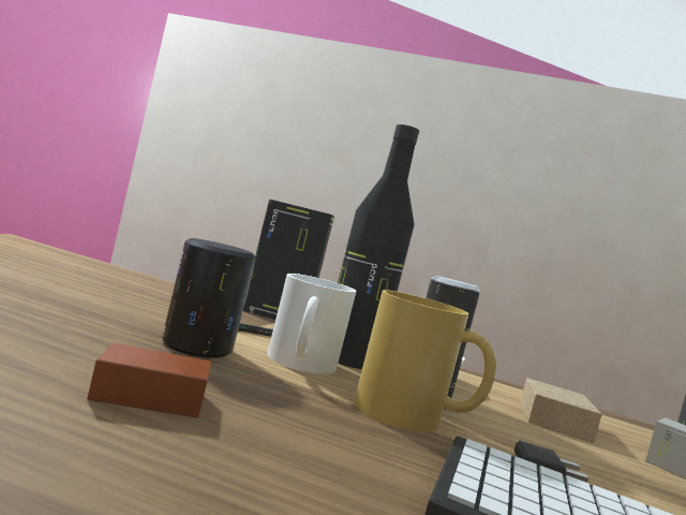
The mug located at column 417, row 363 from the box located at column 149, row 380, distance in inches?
8.6
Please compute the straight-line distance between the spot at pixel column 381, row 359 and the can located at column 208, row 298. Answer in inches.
7.0
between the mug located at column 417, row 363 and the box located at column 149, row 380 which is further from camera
mug
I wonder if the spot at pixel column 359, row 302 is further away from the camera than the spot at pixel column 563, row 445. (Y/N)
Y.
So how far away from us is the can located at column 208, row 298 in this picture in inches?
19.5
